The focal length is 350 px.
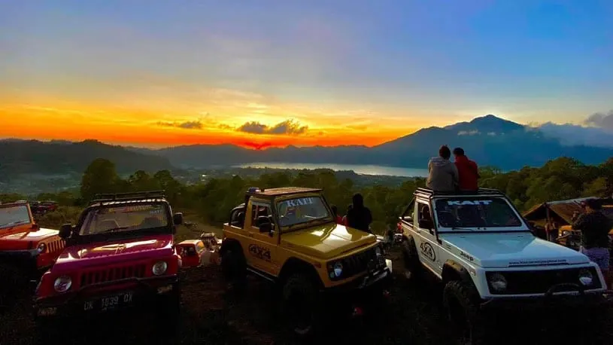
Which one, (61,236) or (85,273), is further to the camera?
(61,236)

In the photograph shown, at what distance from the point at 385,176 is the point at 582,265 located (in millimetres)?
62568

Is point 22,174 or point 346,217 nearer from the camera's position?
point 346,217

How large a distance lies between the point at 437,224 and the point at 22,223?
10.2 metres

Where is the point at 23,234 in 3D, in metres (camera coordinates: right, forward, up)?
(-6.84, 8.41, -1.50)

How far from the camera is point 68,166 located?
77.2 m

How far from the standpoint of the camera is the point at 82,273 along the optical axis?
16.2ft

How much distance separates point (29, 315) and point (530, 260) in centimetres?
849

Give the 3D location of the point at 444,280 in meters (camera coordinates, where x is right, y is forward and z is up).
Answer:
(2.20, 5.57, -1.73)

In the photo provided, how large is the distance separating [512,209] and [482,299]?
2529 mm

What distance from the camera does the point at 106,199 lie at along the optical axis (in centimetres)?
710

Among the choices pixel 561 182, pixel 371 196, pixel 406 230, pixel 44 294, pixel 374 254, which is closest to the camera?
pixel 44 294

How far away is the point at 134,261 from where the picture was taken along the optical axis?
5207 millimetres

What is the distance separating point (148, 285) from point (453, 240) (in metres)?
4.73

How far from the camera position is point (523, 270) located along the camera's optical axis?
448 cm

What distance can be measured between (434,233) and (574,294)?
7.15 feet

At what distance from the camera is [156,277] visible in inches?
201

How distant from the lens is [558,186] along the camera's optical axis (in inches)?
1241

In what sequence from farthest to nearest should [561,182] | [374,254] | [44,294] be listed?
[561,182], [374,254], [44,294]

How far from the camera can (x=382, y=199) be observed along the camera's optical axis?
43125mm

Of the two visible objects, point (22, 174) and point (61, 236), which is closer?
point (61, 236)

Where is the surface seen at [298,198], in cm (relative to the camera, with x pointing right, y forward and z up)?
(-16, 685, -51)

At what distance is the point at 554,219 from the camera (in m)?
16.9
